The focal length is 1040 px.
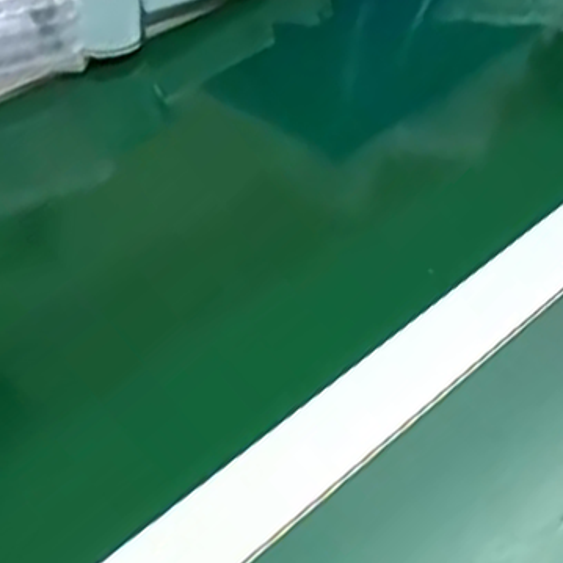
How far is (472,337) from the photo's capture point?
2.236 ft

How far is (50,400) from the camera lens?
3.442 ft

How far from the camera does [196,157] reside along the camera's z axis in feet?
3.180

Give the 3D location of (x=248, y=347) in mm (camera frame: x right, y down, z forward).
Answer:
(-31, 66, 1049)

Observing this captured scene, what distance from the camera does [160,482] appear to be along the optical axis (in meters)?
1.076

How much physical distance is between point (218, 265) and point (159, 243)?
0.059 meters

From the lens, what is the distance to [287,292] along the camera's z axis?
3.363 feet

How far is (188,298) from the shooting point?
1.035 m

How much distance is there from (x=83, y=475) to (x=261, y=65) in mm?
452

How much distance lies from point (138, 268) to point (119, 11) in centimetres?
39.5

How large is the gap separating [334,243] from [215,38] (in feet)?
0.979

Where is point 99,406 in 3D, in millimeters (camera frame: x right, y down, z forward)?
(-176, 124, 1055)

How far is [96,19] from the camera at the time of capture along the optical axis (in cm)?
64.6

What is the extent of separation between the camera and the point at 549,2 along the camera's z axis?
0.811m

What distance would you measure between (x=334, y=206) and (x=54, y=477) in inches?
15.30

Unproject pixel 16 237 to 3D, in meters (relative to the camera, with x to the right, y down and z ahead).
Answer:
(-0.237, -0.038, 0.997)

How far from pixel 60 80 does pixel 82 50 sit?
0.106ft

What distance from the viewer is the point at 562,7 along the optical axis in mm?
812
